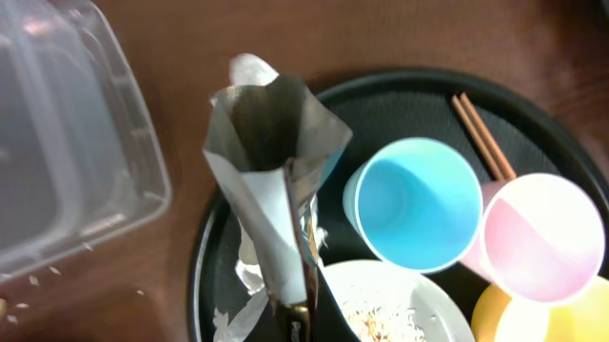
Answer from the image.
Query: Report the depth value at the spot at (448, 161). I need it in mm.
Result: 190 mm.
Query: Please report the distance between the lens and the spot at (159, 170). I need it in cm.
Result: 25.6 cm.
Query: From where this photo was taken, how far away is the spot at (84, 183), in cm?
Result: 24.6 cm.
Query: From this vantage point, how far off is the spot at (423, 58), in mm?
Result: 282 mm.
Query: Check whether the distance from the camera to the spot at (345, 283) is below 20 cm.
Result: No.
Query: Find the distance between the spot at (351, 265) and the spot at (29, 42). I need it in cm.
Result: 32.1 cm.
